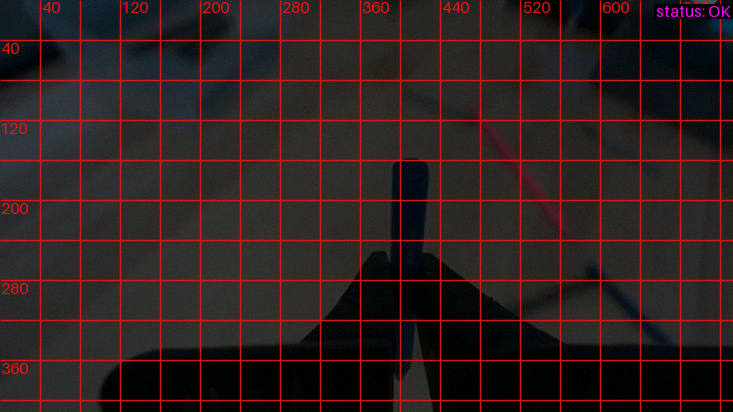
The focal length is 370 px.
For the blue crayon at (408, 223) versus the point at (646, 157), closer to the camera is the blue crayon at (408, 223).
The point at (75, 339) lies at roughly 23.3 centimeters from the camera.
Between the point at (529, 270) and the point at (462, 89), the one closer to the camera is the point at (529, 270).
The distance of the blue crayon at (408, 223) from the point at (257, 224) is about 23.1 centimeters.
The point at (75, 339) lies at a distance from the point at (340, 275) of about 17.5 centimeters.
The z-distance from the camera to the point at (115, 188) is 29.6 centimeters.
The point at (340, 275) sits 28.0 centimeters from the camera.
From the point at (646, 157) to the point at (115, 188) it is 51.3 centimeters.
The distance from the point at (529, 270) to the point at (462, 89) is 22.1 centimeters.
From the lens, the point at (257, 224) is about 29.4 centimeters away.
